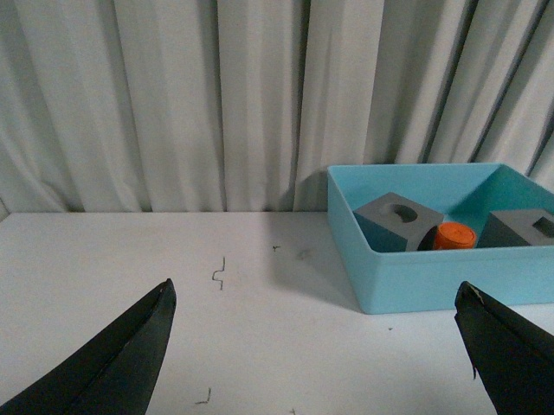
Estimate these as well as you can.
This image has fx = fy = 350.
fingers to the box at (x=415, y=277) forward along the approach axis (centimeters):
22.4
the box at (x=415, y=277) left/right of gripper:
right
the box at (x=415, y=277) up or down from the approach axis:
down
